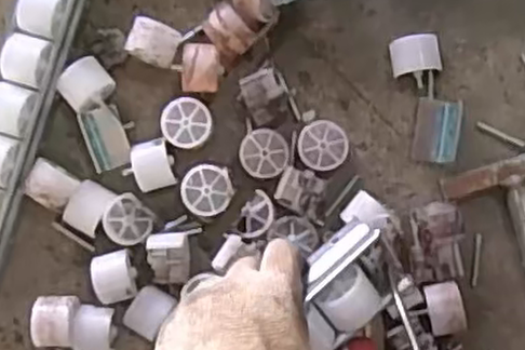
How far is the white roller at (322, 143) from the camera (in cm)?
54.9
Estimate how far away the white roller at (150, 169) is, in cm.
55.2
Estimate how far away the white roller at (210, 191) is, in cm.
55.3
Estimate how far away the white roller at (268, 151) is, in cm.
55.0
